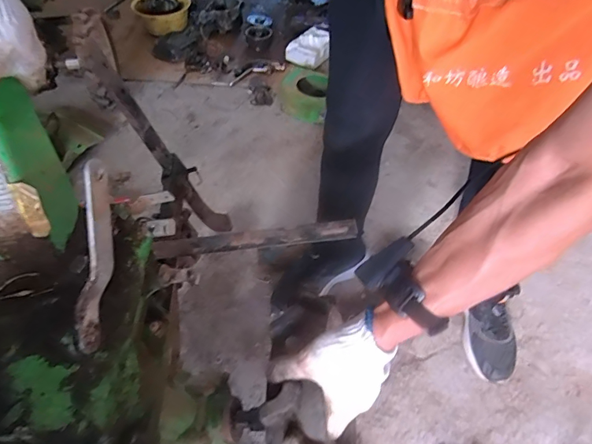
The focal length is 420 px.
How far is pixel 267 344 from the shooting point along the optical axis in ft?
3.115

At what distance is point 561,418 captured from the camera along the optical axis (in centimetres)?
82.8

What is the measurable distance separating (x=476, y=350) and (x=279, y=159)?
31.83 inches

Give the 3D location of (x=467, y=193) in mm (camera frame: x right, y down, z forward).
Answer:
(327, -54, 802)

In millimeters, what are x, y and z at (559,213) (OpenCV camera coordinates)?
(215, -7, 343)

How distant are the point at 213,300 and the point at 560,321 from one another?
2.667 ft

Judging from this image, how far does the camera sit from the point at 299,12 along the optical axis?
82.60 inches

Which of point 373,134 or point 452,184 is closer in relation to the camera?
point 373,134

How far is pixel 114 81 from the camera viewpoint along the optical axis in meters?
0.587

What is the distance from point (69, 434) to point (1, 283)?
0.158 m

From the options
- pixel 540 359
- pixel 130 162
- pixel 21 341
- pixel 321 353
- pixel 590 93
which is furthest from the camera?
pixel 130 162

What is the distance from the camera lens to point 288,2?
216.5 centimetres

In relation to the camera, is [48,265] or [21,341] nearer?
[21,341]

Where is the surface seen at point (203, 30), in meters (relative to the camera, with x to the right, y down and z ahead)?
(-0.434, -0.902, 1.958)

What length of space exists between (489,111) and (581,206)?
1.009ft

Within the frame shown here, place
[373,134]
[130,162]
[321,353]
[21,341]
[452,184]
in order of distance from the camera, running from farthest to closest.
[130,162]
[452,184]
[373,134]
[321,353]
[21,341]

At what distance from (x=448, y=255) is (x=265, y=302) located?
66.7 cm

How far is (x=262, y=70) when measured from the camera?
172.6cm

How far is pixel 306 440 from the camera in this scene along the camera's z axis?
452 millimetres

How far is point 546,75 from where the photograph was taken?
0.544 meters

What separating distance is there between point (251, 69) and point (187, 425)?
148.2 centimetres

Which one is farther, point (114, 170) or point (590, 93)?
point (114, 170)

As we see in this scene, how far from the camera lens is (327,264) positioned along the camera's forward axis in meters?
0.997
